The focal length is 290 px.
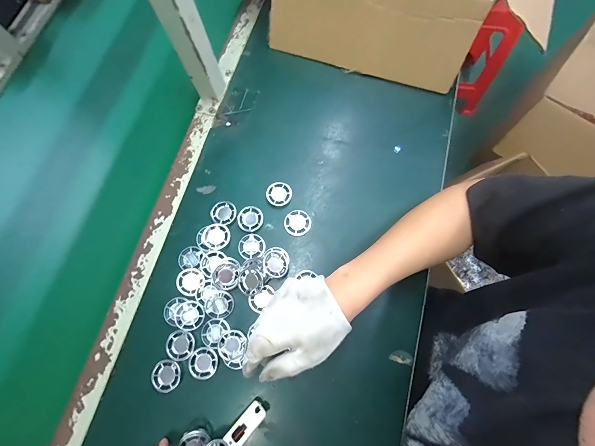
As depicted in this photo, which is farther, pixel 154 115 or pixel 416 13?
pixel 154 115

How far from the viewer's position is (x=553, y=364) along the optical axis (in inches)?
8.72

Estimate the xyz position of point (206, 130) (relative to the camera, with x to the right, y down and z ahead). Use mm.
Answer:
(-159, -163, 504)

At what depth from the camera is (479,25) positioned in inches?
16.74

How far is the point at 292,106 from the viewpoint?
0.512 m

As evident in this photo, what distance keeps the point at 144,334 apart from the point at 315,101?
46.0 centimetres

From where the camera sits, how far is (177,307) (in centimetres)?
40.7

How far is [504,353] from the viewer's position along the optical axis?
26.2 cm

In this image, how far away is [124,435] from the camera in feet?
1.251

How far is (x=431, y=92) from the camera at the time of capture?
0.507 m

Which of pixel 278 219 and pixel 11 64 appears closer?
pixel 278 219

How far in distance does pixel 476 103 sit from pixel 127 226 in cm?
153.3

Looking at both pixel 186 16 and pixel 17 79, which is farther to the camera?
pixel 17 79

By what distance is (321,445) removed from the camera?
1.258 feet

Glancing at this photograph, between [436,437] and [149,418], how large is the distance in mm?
356

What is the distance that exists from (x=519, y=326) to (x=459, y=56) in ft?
1.352

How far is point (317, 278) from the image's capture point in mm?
356

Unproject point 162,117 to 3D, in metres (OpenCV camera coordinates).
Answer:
(-0.248, -0.194, 0.528)

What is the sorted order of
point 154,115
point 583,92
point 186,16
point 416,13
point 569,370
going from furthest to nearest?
point 583,92 > point 154,115 > point 416,13 > point 186,16 > point 569,370

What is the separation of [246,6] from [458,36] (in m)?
0.416

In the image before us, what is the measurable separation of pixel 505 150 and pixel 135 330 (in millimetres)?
1215

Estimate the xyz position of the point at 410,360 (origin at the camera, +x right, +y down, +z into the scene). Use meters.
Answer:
(0.155, 0.188, 0.394)

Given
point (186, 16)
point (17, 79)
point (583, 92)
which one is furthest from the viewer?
point (583, 92)
